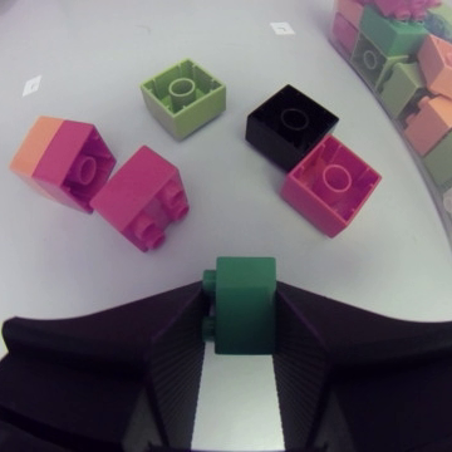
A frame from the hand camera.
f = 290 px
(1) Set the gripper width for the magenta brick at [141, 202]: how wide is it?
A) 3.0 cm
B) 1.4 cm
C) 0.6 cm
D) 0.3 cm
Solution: A) 3.0 cm
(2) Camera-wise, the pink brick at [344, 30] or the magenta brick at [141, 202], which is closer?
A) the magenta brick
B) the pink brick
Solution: A) the magenta brick
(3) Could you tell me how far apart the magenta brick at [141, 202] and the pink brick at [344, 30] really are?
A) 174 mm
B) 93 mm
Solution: A) 174 mm
